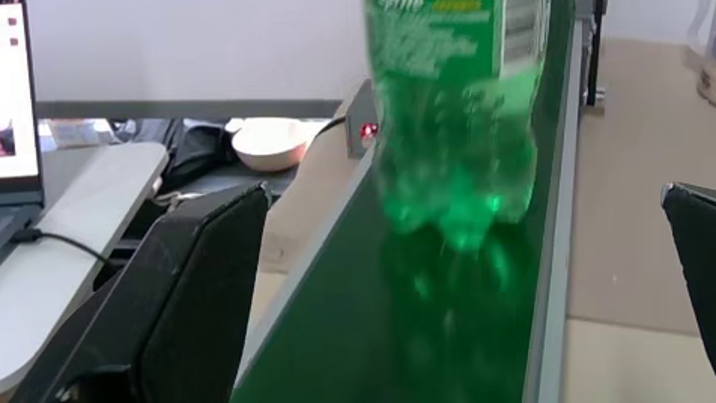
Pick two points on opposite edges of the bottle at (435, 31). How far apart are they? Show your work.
Real size ≈ 6.1 cm
Edges: (366, 31), (546, 31)
Size in the image = 546 − 366 = 180 px
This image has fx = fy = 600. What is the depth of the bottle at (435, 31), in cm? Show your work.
Depth = focal length × real size / size in the image = 600 × 6.1 / 180 = 20.3 cm
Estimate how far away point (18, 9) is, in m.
0.607
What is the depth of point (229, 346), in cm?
8.3
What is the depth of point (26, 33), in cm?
61.0
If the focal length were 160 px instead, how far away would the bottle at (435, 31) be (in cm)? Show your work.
Depth = focal length × real size / size in the image = 160 × 6.1 / 180 = 5.4 cm
